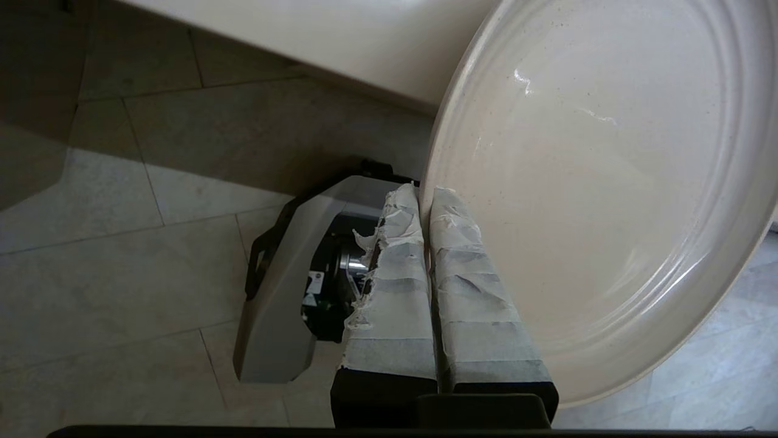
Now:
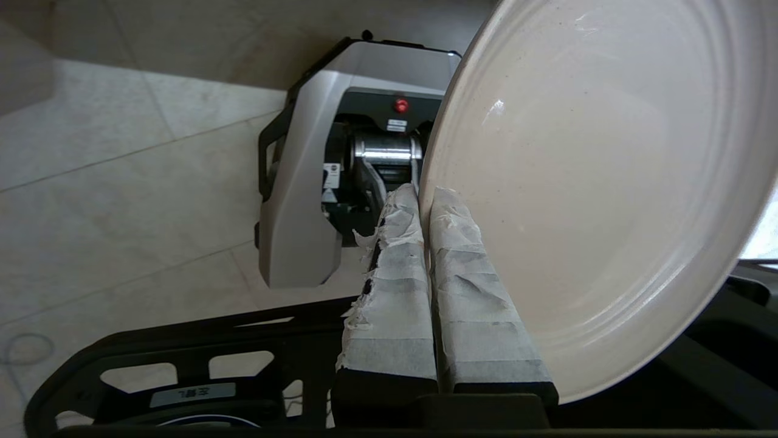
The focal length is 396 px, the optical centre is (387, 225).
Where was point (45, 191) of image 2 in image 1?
[31, 260]
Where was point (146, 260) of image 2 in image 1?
[115, 332]
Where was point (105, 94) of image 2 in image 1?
[107, 180]
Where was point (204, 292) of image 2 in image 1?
[167, 368]
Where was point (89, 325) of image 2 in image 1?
[42, 391]
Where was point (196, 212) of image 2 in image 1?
[172, 291]
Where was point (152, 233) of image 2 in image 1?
[126, 307]
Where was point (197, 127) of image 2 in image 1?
[187, 216]
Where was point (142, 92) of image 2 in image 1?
[142, 181]
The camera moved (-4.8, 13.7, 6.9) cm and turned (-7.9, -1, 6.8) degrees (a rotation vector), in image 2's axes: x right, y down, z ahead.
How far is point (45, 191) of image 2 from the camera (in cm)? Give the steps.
Same point in image 1: (31, 260)
Lens distortion: small
Corrected for the turn = (31, 260) rotated by (7.9, 1, -6.8) degrees = (50, 246)
Disparity in y = 246 - 191 = 55 px
Pixels from centre = 246 - 225 = 21 px
Depth = (focal length * move down - pixels from centre * move ahead) / disparity = (396 * 13.7 - 21 * 6.9) / 55 = (5425.2 - 144.9) / 55 = 5280.3 / 55 = 96.0 cm
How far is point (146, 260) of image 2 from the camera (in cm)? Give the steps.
Same point in image 1: (115, 332)
Lens distortion: small
Corrected for the turn = (115, 332) rotated by (7.9, 1, -6.8) degrees = (144, 304)
Disparity in y = 304 - 260 = 44 px
Pixels from centre = 304 - 225 = 79 px
Depth = (focal length * move down - pixels from centre * move ahead) / disparity = (396 * 13.7 - 79 * 6.9) / 44 = (5425.2 - 545.1) / 44 = 4880.1 / 44 = 110.9 cm
